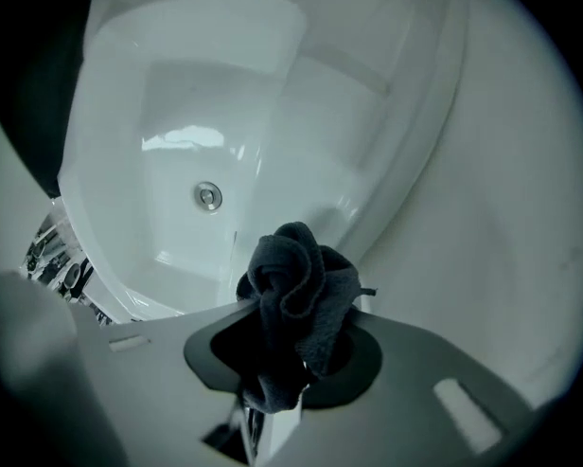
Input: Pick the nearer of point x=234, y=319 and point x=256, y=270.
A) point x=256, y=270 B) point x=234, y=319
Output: B) point x=234, y=319
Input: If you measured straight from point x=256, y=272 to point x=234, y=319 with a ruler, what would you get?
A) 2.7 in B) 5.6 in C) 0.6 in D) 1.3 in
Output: D) 1.3 in
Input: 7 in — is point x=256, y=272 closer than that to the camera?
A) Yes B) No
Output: A) Yes
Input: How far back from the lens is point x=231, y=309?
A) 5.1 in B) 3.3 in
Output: B) 3.3 in
